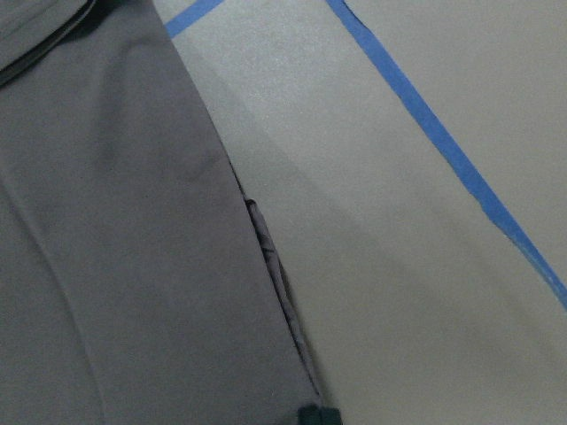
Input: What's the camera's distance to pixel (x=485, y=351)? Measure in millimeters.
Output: 202 millimeters
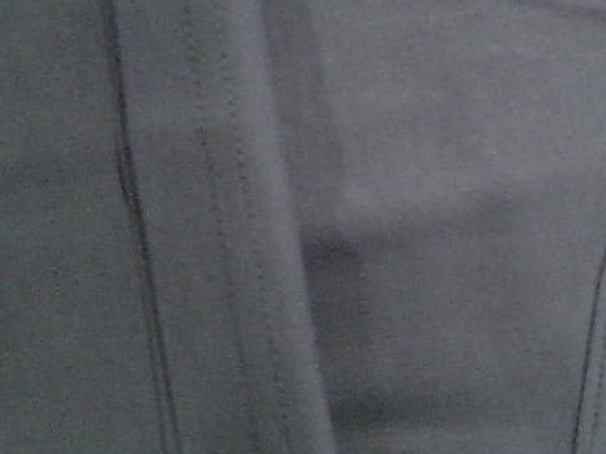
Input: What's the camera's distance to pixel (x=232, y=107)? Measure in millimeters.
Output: 152 millimeters
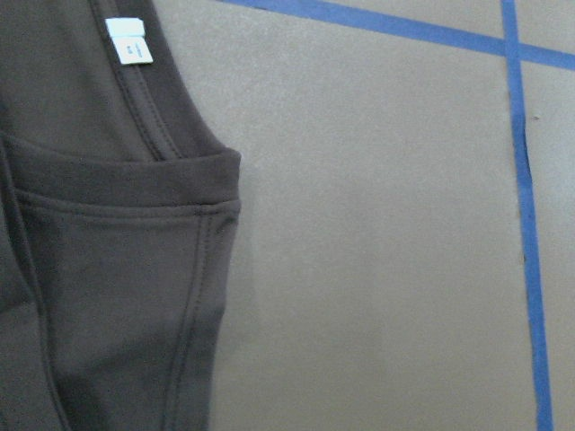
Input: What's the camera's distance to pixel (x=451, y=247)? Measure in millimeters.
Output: 194 millimeters
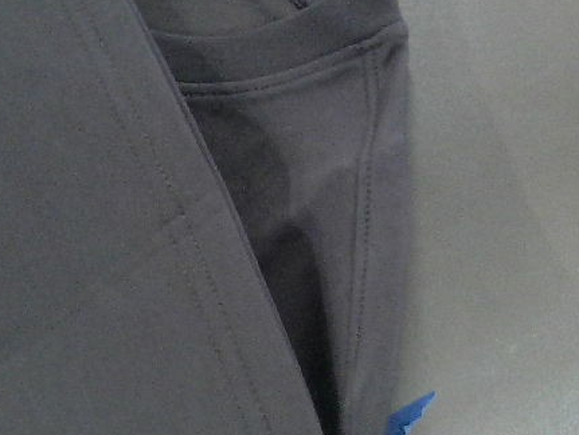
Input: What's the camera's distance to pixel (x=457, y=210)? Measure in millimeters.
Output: 212 millimeters
